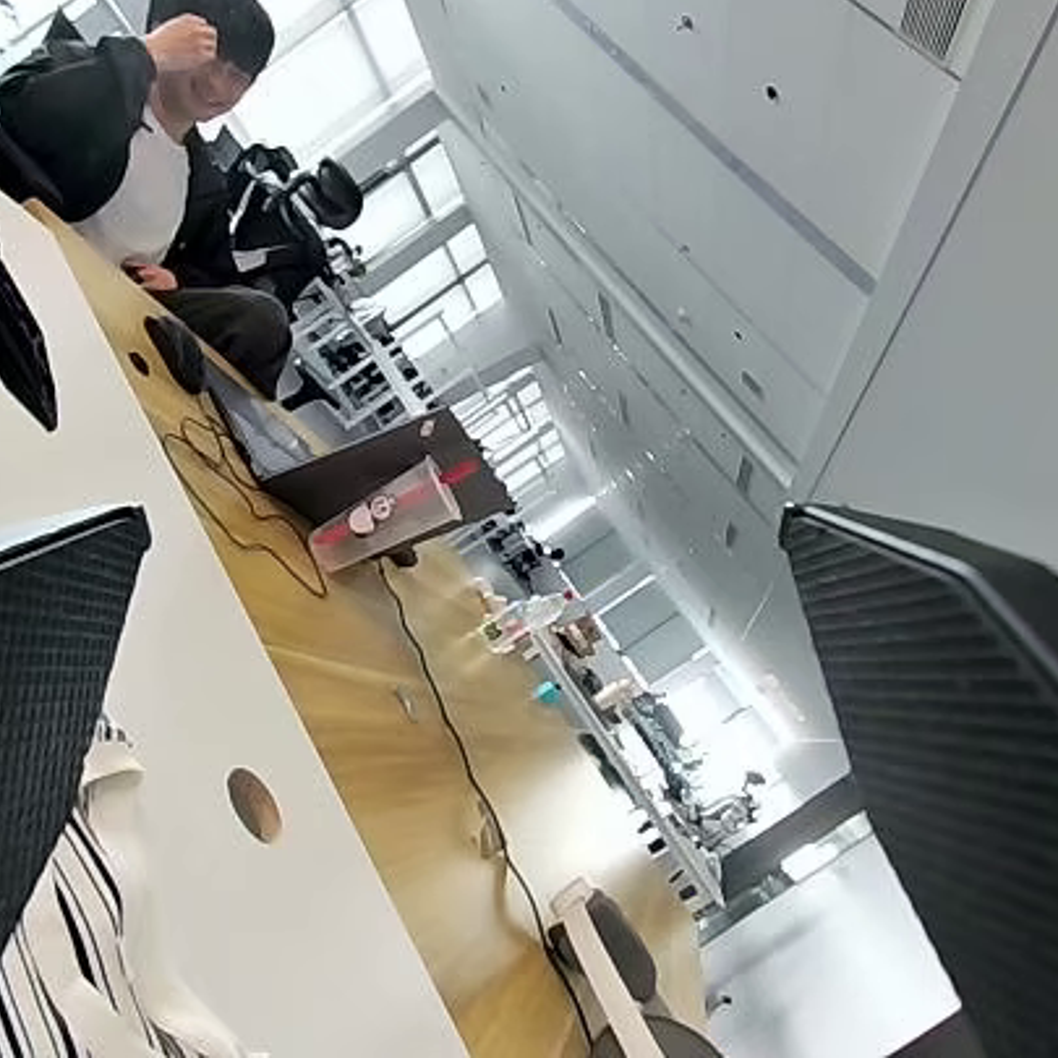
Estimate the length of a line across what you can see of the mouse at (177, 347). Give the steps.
Physical size ≈ 9.2 cm
Edges: (159, 316), (203, 390)
Size in the image = √((203 - 159)² + (390 - 316)²) = 86 px
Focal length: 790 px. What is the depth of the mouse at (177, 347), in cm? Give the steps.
Depth = focal length · physical size / size in the image = 790 · 9.2 / 86 = 84.5 cm
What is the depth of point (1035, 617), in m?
0.062
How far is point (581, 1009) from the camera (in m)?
0.746
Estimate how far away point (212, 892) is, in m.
0.391
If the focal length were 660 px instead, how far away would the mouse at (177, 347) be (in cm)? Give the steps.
Depth = focal length · physical size / size in the image = 660 · 9.2 / 86 = 70.6 cm
